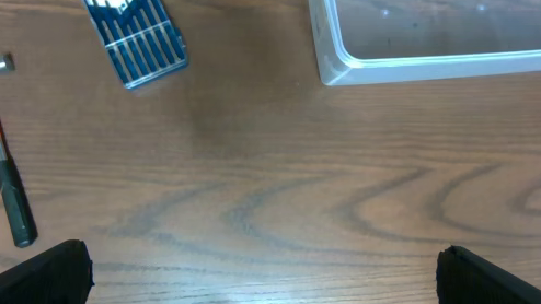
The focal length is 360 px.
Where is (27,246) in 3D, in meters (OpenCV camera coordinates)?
(-0.223, 0.087, 0.325)

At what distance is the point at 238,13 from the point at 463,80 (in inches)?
10.35

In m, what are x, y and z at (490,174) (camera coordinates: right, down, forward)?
(0.239, 0.024, 0.390)

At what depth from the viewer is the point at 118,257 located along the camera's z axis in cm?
33.4

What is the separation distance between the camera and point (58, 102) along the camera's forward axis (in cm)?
34.2

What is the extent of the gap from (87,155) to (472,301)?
1.124 ft

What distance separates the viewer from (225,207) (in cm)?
35.1

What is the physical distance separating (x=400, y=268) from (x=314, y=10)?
0.275 meters

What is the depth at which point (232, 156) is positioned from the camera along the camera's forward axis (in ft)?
1.172

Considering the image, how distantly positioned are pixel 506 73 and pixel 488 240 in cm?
19.0

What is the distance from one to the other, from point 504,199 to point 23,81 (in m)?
0.513

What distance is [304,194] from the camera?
362 millimetres

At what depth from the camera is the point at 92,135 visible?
0.343 m

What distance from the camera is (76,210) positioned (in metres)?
0.334

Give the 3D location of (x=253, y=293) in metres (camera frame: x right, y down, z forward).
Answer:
(-0.017, 0.135, 0.345)

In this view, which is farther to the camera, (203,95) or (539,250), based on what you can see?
(539,250)

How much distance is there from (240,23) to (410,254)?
29.8 centimetres

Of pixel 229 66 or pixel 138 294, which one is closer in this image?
pixel 138 294

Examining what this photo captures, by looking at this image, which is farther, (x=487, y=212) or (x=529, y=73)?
(x=529, y=73)

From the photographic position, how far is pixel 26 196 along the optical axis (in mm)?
329

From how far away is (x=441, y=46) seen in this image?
0.398 meters

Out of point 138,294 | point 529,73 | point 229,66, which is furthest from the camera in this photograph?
point 529,73

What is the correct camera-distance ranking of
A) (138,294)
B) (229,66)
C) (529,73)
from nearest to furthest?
(138,294)
(229,66)
(529,73)
